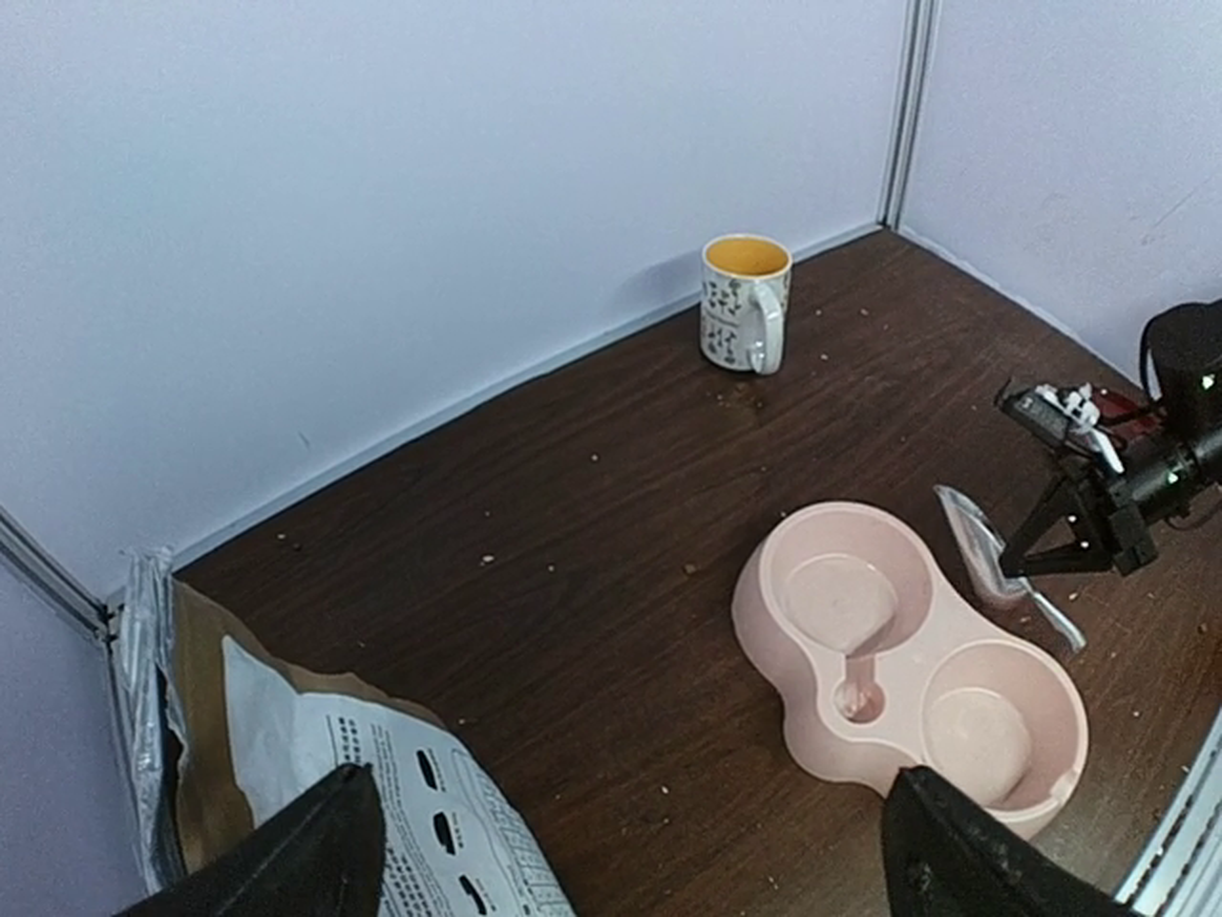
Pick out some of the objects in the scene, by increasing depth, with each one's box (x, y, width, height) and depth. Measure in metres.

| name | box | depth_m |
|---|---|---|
| pink plastic pet bowl | [733, 502, 355, 337] | 0.388 |
| white mug | [701, 235, 91, 139] | 0.566 |

